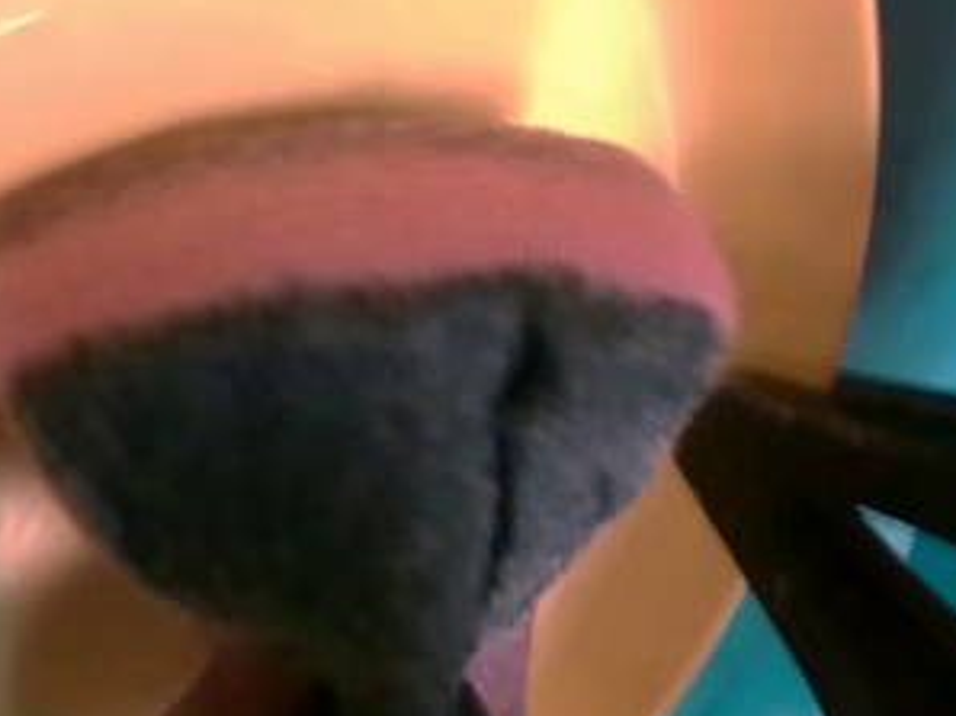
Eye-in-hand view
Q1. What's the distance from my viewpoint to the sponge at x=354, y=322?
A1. 3.4 in

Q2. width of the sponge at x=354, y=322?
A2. 2.1 in

